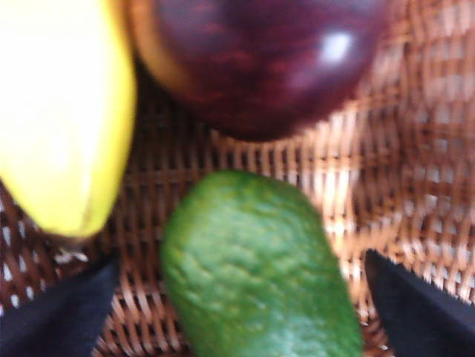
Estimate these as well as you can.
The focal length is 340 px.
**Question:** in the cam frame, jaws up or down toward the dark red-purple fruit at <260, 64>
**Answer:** up

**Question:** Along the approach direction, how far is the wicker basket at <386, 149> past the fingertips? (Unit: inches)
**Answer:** 1.1 in

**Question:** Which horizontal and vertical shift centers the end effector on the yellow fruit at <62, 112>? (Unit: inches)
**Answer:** 1.9 in to the left; 2.2 in up

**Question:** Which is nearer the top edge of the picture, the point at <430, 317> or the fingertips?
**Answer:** the fingertips

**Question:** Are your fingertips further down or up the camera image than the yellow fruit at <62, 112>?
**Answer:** down

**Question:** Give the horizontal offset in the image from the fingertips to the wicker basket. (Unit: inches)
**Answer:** 2.3 in to the right

